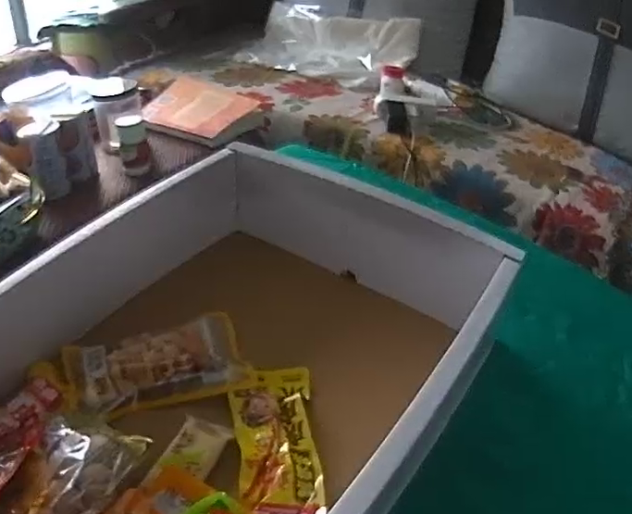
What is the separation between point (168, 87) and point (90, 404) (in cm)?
87.2

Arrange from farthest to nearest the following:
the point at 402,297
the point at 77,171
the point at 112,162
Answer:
the point at 112,162 → the point at 77,171 → the point at 402,297

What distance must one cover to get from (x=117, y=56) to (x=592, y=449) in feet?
4.890

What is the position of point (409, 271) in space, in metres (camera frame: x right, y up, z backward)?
(0.088, -0.011, -0.534)

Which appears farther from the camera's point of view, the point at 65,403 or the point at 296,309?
the point at 296,309

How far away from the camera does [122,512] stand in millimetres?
309

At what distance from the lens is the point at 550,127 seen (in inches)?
50.04

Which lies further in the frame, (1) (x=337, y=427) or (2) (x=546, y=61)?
(2) (x=546, y=61)

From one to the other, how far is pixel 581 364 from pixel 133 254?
444mm

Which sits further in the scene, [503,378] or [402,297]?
[402,297]

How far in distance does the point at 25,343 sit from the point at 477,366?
0.375m

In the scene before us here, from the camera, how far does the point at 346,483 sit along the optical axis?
383mm

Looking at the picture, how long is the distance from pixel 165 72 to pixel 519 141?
0.861 m

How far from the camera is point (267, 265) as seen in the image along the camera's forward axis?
0.587 meters

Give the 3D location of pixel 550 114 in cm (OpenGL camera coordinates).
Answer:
(56.8, 36.2, -126.3)

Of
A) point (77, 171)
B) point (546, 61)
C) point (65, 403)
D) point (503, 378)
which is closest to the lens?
point (65, 403)

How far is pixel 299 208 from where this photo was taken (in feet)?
1.890

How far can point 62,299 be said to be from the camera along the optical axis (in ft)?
1.471

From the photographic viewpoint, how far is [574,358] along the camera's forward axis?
0.522 meters

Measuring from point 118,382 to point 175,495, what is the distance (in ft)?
0.365

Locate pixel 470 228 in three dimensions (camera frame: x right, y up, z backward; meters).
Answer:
(0.137, 0.030, -0.495)

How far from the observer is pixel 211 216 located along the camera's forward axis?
0.595 metres

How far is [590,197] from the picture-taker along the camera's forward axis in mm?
994
